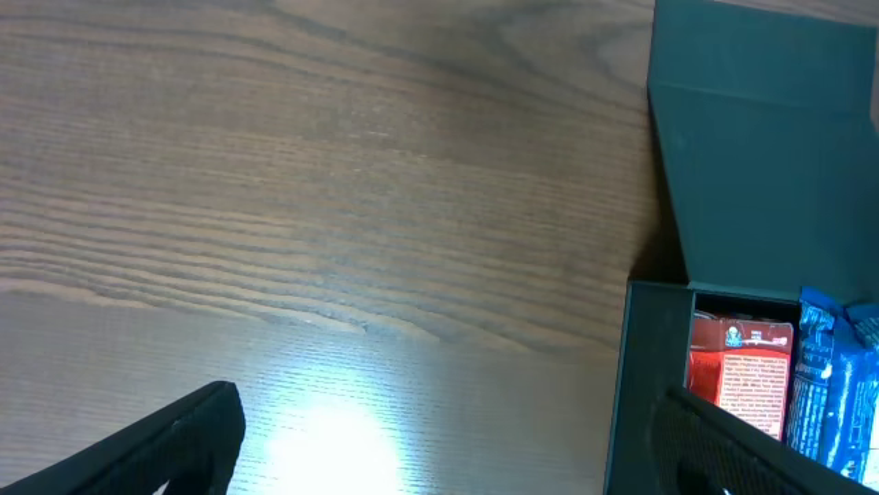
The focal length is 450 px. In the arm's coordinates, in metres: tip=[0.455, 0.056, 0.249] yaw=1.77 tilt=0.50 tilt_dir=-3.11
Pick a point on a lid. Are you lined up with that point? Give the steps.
Lid: at (761, 81)
Where the gripper would land: (410, 303)
Gap right in the picture ≈ 0.293 m
Gap up in the picture ≈ 0.190 m
Picture right, in the arm's axes = (cos(yaw), sin(yaw)) = (cos(1.77), sin(1.77)) = (-0.198, 0.980)
Picture up, in the arm's axes = (-sin(yaw), cos(yaw)) = (-0.980, -0.198)
Move = gap right · picture right + gap up · picture up = 0.293 · (-0.198, 0.980) + 0.190 · (-0.980, -0.198) = (-0.244, 0.250) m
Target = tip + move = (0.455, 0.056) + (-0.244, 0.250) = (0.211, 0.306) m
Length of the move = √((-0.244)² + 0.250²) = 0.349 m
Lined up (within 0.02 m)? 0.349 ≥ 0.02, so no
